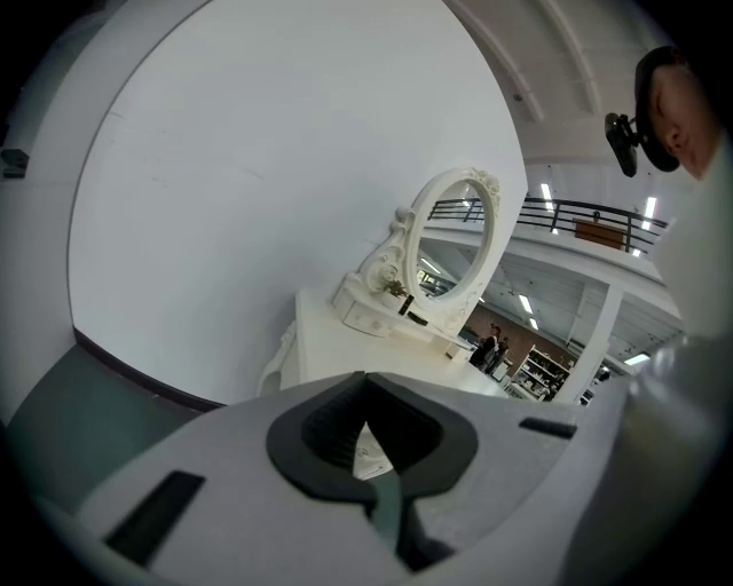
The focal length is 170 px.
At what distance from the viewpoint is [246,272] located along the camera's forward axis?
45.3cm

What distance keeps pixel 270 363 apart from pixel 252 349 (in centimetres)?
9.2

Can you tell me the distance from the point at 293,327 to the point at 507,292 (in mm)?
5989

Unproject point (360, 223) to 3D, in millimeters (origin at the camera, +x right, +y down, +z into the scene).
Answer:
(-20, -213, 543)

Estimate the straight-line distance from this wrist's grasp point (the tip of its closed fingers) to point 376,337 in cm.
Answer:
43.5

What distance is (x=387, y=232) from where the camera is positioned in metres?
0.591

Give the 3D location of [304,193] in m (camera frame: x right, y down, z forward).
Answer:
(-0.180, -0.275, 0.446)

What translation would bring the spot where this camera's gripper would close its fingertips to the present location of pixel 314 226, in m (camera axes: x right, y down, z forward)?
(-0.165, -0.242, 0.380)

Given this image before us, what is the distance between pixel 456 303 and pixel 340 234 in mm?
666

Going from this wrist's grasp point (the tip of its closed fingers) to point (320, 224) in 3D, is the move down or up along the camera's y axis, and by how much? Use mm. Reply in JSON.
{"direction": "up", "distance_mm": 248}

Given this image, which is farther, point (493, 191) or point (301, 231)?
point (493, 191)

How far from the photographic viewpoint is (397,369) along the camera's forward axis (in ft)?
1.320

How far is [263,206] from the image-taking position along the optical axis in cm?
41.5

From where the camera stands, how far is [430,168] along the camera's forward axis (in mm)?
559

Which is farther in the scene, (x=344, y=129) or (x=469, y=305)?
(x=469, y=305)

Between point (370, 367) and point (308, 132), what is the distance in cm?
64.4

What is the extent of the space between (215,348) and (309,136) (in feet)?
2.438

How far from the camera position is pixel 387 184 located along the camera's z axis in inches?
20.76

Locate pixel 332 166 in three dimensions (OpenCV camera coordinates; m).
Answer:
(-0.100, -0.364, 0.445)

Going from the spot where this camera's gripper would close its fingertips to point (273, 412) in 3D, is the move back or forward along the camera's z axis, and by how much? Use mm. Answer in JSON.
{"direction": "back", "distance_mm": 50}

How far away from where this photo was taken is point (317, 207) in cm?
47.5

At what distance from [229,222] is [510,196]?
1.390 m

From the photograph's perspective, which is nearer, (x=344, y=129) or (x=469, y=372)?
(x=344, y=129)

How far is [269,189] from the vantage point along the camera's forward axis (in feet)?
1.326

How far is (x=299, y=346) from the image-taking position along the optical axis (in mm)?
295

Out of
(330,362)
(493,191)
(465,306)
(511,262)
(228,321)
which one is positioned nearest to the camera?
(330,362)

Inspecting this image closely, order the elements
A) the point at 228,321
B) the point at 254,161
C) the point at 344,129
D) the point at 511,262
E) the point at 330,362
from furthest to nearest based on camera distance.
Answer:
the point at 511,262 → the point at 228,321 → the point at 344,129 → the point at 254,161 → the point at 330,362
